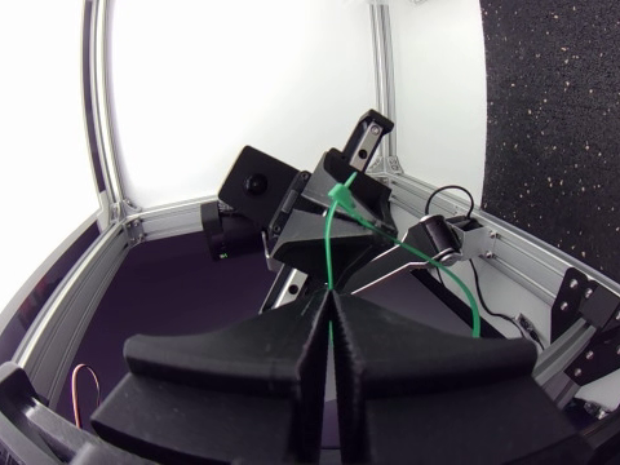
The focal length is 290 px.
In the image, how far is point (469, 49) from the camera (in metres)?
0.406

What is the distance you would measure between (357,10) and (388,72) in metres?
0.204

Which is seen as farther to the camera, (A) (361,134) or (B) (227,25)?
(B) (227,25)

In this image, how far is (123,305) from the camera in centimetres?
194.6

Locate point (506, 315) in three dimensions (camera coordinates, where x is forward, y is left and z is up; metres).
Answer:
(0.459, -0.376, -0.168)

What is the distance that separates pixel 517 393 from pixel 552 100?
437 mm

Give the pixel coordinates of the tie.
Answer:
[328, 252]

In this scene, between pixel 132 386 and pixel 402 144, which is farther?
pixel 402 144

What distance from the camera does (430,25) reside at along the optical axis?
47.8cm

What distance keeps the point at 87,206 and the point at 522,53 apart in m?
0.886

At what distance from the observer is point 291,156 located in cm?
75.4

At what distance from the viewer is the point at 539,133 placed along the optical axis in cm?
31.5

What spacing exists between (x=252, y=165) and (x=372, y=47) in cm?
68.9

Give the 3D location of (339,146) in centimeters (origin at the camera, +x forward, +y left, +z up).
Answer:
(77.1, -7.7, 23.3)

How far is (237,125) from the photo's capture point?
0.689 m

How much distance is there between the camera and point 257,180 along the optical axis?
0.649 feet

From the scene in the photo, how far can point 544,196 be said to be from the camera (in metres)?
0.334

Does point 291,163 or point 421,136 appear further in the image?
point 291,163
